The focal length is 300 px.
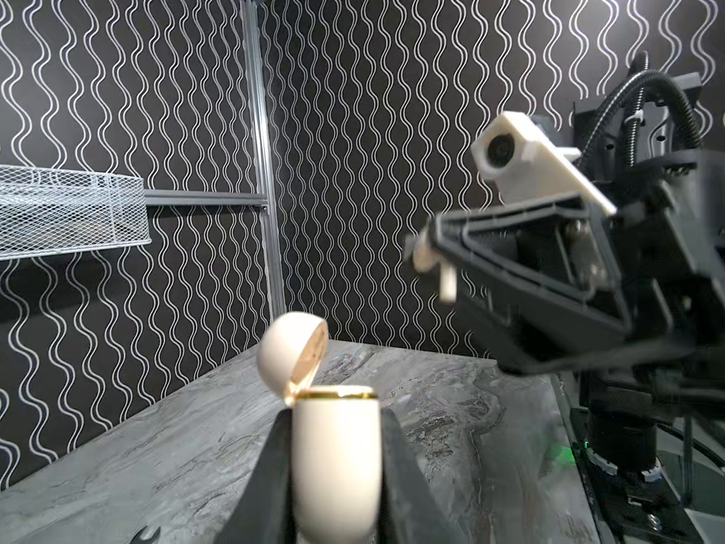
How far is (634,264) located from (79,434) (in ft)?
2.534

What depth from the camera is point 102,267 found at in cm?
54.6

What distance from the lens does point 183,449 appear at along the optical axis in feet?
1.552

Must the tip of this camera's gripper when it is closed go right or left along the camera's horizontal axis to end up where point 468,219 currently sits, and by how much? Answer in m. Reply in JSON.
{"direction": "right", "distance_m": 0.054}

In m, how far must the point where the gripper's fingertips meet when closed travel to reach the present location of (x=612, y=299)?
0.114

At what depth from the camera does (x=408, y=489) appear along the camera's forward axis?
0.068m

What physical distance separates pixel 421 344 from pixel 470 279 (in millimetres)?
720

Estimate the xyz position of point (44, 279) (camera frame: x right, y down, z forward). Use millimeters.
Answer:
(-533, 13, 470)

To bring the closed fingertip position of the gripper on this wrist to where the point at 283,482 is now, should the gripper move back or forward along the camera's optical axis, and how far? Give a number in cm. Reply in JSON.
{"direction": "back", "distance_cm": 2.8}

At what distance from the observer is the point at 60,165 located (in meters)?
0.484

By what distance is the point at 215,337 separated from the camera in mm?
780

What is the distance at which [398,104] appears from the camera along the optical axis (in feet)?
2.380

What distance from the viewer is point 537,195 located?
191mm

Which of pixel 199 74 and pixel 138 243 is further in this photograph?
pixel 199 74

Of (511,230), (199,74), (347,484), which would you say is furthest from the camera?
(199,74)

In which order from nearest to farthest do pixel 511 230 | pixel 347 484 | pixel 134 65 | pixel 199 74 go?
pixel 347 484 < pixel 511 230 < pixel 134 65 < pixel 199 74

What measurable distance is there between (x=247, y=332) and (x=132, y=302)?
0.336 m

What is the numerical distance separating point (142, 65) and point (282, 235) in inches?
20.38

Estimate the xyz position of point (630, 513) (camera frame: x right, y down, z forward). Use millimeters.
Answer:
(277, 234, 355)

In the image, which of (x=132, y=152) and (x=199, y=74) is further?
(x=199, y=74)

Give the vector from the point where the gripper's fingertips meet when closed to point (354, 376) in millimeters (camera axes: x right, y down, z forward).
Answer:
(-12, 160, 566)

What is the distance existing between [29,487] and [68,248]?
319 millimetres

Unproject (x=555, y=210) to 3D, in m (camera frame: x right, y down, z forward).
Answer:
(0.087, -0.027, 0.144)

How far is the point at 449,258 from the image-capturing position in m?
0.126

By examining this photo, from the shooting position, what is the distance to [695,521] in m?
0.348

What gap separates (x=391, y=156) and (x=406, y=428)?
56.4cm

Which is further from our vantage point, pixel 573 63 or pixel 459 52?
pixel 459 52
